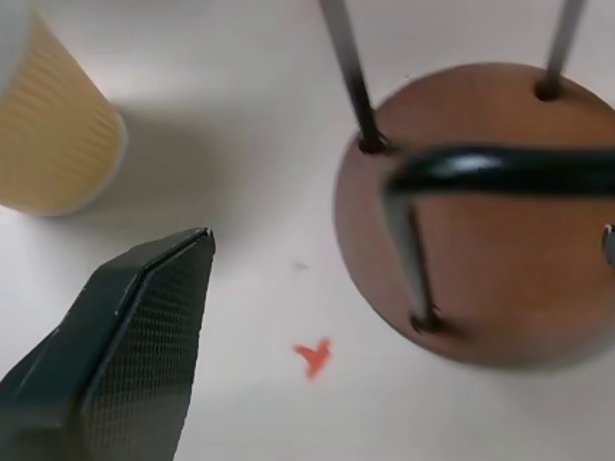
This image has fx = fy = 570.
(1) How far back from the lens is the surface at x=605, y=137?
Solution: about 7.2 in
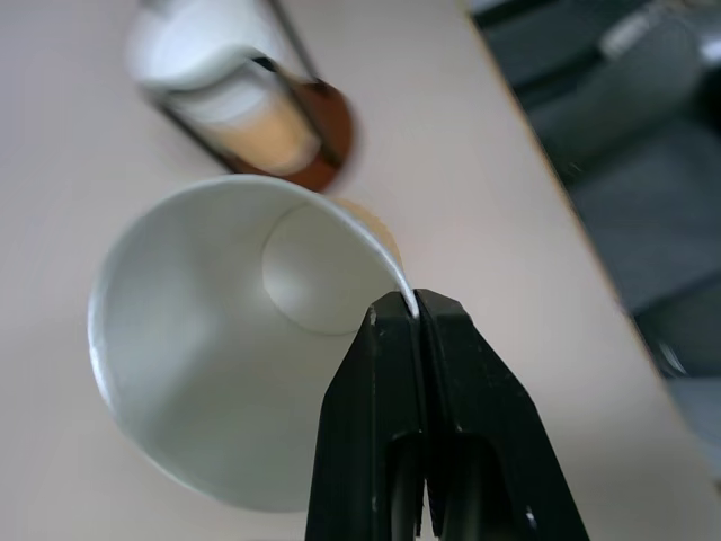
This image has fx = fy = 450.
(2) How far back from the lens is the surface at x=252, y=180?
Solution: about 3.5 in
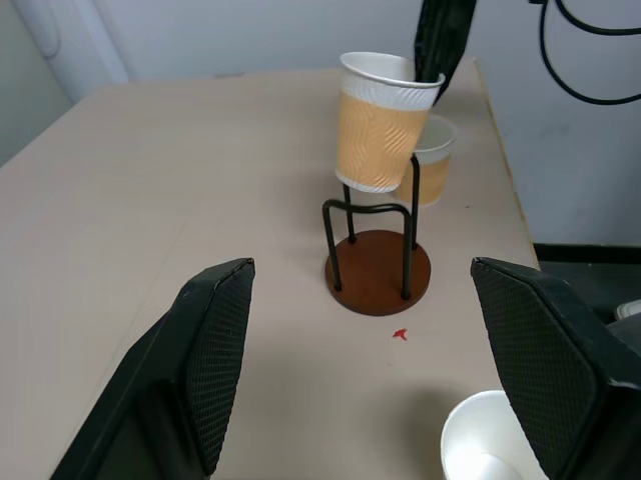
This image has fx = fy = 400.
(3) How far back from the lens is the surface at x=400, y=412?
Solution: about 11.7 in
